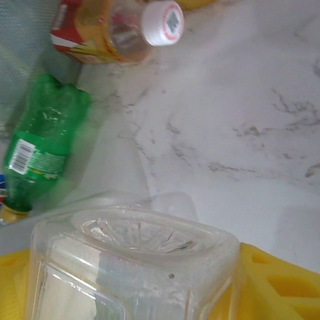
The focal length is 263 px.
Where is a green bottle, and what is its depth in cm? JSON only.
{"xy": [41, 147], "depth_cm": 25.3}
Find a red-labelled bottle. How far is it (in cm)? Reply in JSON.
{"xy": [108, 27], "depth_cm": 20.7}
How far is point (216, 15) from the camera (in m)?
0.203
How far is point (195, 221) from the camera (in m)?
0.180
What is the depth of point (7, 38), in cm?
25.1
